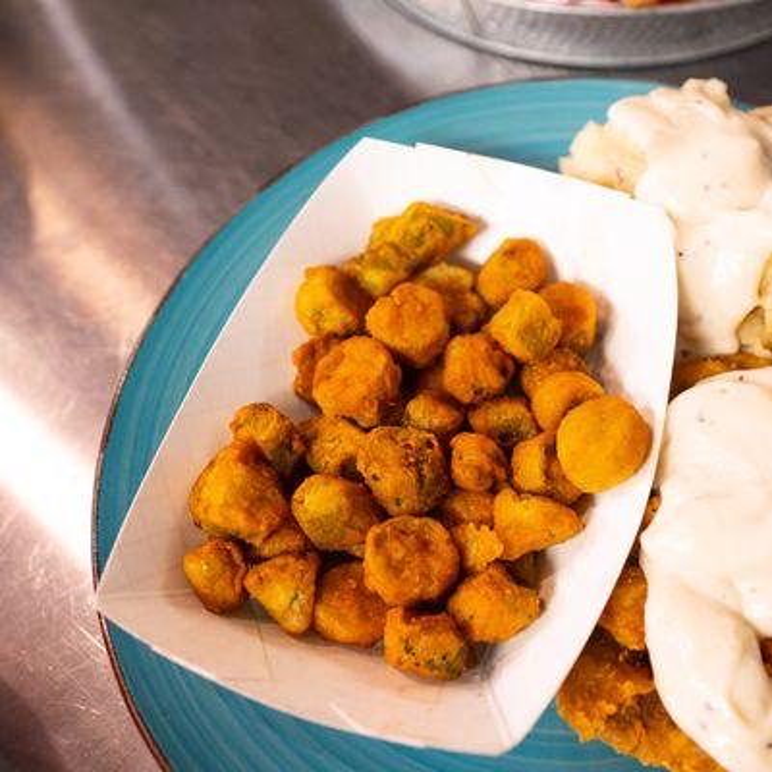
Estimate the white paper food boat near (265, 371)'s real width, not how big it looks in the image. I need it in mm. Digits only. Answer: 120
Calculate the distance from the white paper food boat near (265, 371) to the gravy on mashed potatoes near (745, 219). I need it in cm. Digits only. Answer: 14.2
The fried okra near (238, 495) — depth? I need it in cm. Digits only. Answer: 36.3
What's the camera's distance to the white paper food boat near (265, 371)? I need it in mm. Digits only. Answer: 402
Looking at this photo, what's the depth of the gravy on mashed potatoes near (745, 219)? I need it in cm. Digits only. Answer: 40.8
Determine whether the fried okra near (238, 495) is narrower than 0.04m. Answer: Yes
